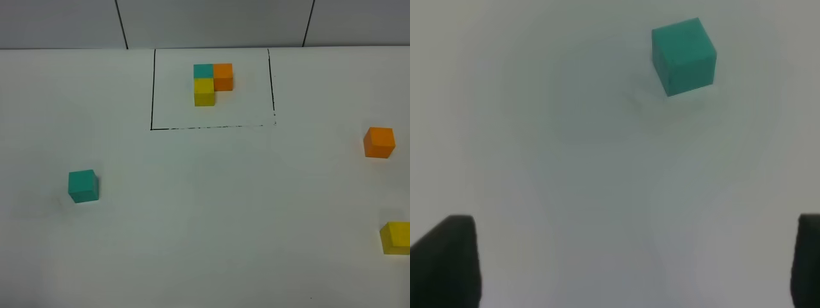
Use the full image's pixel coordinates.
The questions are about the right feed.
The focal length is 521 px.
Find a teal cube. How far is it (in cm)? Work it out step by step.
Pixel: (684, 55)
Endpoints: (674, 24), (693, 89)
Size in pixels = sqrt((693 - 674)^2 + (89 - 24)^2) = 68 px
Actual size ≈ 5.4 cm
Distance = focal length * actual size / size in pixels = 521 * 5.4 / 68 = 41.4 cm
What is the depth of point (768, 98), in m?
0.417
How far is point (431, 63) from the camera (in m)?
0.439
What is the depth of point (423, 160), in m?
0.386
